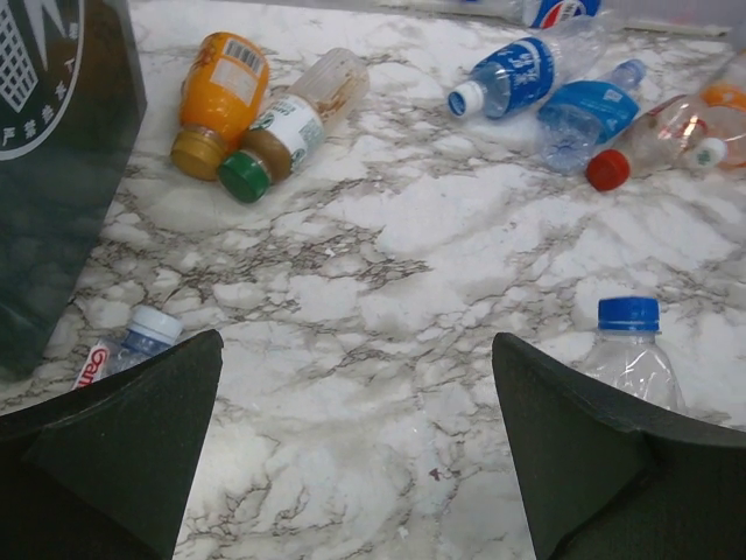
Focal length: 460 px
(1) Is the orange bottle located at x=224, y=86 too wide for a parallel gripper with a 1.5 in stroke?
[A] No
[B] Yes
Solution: B
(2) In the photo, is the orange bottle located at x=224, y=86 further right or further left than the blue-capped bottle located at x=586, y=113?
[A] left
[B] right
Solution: A
